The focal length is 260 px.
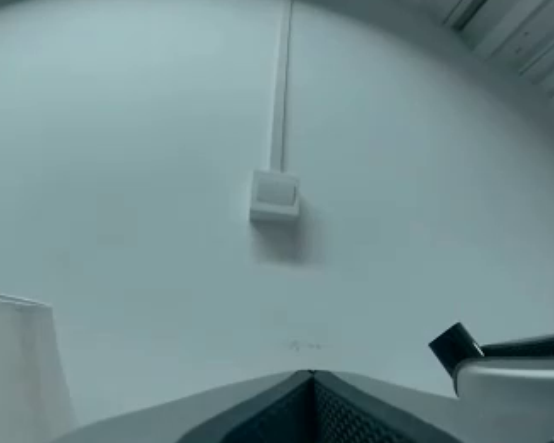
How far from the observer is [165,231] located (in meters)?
0.45

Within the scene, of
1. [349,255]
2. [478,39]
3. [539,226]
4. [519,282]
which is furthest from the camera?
[478,39]

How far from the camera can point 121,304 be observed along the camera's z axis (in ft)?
1.29

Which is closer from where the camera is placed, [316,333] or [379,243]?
[316,333]

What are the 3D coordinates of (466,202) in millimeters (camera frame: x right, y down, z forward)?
(520, -63, 599)

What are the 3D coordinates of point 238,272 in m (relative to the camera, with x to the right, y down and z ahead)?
(-0.068, 0.088, 0.442)

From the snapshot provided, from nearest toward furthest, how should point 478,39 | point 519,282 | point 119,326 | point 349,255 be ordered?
point 119,326
point 349,255
point 519,282
point 478,39

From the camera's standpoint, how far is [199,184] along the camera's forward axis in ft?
1.61

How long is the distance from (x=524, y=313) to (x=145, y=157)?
1045 millimetres

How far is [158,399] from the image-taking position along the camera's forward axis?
1.135 feet

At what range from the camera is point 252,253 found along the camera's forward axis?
1.501ft

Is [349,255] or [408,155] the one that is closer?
[349,255]

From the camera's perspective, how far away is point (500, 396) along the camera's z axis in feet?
0.20

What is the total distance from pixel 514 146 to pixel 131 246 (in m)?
1.30

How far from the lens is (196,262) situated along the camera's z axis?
17.22 inches

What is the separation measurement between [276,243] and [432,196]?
0.42 m

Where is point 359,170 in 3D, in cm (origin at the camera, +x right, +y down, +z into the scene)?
(18.5, -11.9, 56.4)

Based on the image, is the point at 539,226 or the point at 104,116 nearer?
the point at 104,116

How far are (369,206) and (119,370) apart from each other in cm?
56.7

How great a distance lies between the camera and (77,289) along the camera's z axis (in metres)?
0.39

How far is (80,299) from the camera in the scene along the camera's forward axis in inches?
15.09

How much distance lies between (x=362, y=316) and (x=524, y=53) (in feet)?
6.74

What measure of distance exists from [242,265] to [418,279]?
0.37 metres
